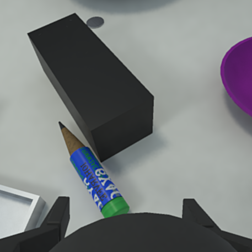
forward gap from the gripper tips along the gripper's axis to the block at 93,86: 2.8 in.
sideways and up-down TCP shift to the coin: 1.1 in to the left, 5.6 in up.
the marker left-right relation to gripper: Left.
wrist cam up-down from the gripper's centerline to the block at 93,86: 2.5 in up.
